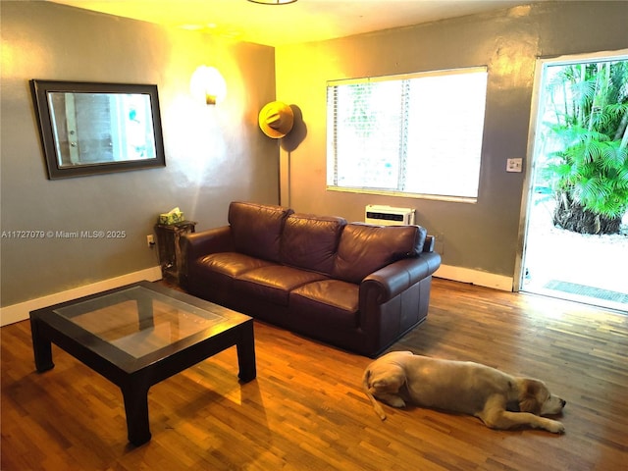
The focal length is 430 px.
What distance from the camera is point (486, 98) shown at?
3.92 m

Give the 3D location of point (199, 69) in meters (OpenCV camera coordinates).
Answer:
(-1.20, -1.74, 4.48)

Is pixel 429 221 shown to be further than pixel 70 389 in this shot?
Yes

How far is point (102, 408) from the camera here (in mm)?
2348

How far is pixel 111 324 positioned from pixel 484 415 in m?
2.14

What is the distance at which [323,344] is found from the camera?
120 inches

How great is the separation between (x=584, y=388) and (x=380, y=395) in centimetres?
122

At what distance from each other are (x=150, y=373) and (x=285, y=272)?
1.54 metres

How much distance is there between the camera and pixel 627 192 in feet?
18.7

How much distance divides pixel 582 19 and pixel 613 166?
305cm

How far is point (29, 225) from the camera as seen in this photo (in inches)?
136

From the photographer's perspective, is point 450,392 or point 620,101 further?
point 620,101

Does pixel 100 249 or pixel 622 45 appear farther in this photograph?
pixel 100 249

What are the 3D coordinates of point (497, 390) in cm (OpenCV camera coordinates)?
(96, 81, 223)

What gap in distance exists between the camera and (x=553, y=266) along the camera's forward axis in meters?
4.80

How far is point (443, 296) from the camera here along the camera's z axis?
12.9 feet

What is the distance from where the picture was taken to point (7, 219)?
3334 millimetres

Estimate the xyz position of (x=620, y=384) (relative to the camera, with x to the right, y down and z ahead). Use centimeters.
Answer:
(181, 88, 253)

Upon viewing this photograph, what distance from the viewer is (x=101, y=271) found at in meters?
3.99

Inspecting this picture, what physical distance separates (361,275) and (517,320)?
4.40ft

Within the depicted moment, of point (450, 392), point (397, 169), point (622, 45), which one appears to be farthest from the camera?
point (397, 169)

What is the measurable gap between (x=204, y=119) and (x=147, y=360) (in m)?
3.21

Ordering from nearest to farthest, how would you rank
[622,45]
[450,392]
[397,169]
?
[450,392] → [622,45] → [397,169]
